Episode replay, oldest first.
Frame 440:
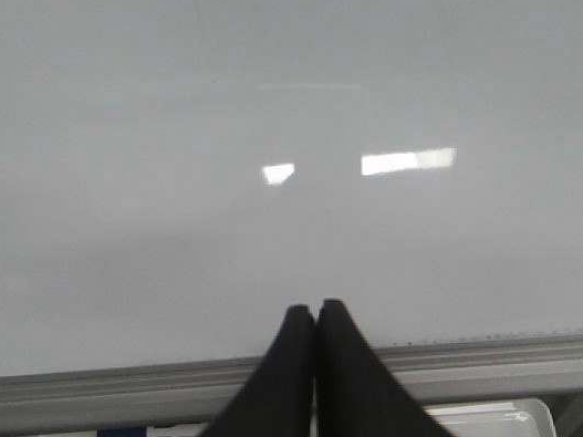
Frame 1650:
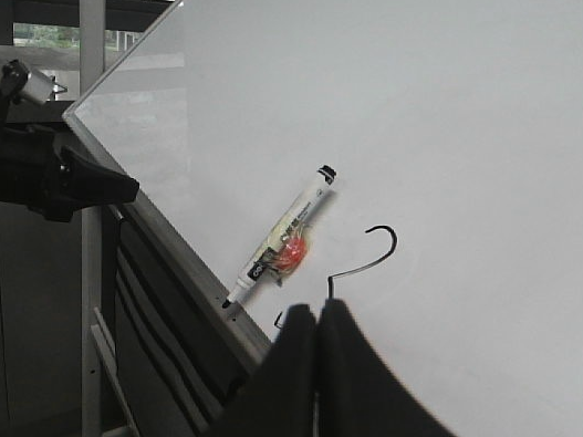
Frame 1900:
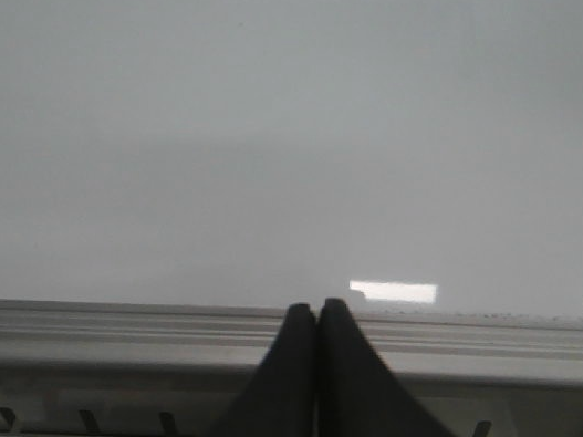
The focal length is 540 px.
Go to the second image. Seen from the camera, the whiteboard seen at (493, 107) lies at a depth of 15 inches.
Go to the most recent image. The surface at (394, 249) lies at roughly 7 inches from the camera.
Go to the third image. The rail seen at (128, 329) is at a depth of 7 inches.
